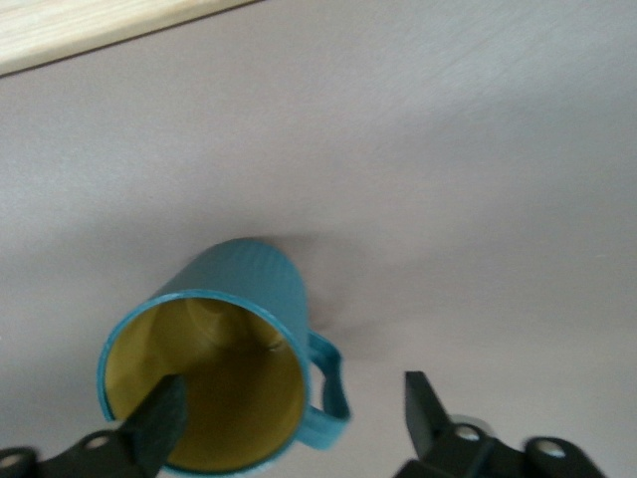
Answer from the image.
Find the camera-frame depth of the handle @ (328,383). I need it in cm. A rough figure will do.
21 cm
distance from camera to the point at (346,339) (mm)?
244 mm
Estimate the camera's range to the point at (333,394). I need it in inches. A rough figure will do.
8 in
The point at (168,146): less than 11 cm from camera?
no
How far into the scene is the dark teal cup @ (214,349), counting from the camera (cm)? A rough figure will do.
22 cm
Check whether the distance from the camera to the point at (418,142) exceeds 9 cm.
yes
